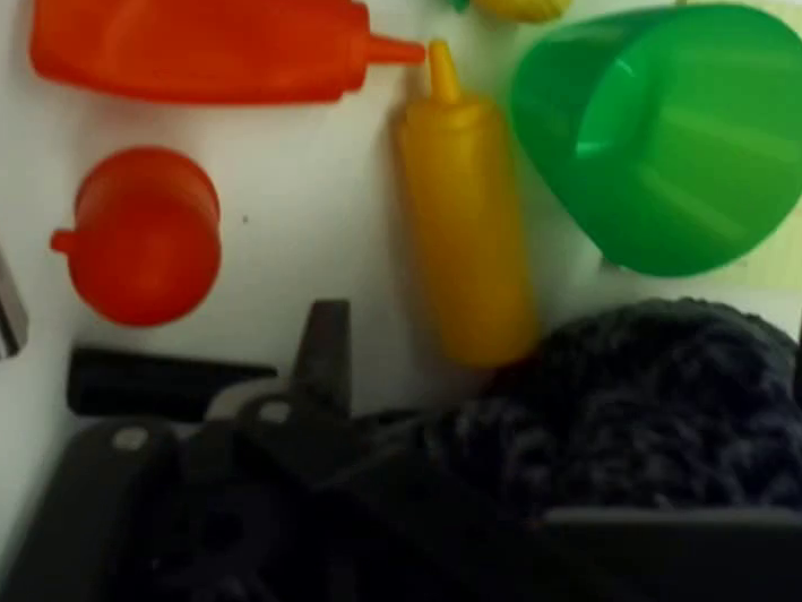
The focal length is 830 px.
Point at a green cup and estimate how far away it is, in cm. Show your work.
Location: (664, 95)
Edges: (653, 9), (693, 273)
Size in pixels = √((693 − 653)² + (273 − 9)²) = 267 px
Physical size ≈ 7.6 cm
Depth = focal length × physical size ÷ size in pixels = 830 × 7.6 ÷ 267 = 23.6 cm
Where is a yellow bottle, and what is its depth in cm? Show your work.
Location: (464, 208)
Edges: (436, 41), (490, 367)
Size in pixels = √((490 − 436)² + (367 − 41)²) = 330 px
Physical size ≈ 11.3 cm
Depth = focal length × physical size ÷ size in pixels = 830 × 11.3 ÷ 330 = 28.4 cm
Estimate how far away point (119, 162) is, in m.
0.252
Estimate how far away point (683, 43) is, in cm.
23.6
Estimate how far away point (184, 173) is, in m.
0.254
